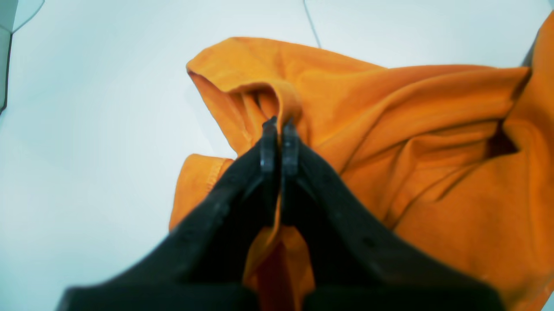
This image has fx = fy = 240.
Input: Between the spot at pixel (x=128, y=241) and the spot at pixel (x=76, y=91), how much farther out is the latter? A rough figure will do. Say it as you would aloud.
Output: Thirty-eight millimetres.
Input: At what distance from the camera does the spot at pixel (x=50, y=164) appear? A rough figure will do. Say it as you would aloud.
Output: Two hundred twelve millimetres.
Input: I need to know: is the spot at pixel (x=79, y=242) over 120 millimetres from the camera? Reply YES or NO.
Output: YES.
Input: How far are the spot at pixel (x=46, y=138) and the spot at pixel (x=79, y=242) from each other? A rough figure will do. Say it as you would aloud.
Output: One hundred eight millimetres.
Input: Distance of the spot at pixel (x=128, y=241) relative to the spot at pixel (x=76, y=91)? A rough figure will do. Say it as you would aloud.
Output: One hundred fifty-five millimetres.
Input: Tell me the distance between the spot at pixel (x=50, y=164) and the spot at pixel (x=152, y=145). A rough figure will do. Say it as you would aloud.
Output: One hundred six millimetres.
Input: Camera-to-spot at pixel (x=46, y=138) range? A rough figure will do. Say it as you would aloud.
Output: Two hundred eighteen millimetres.
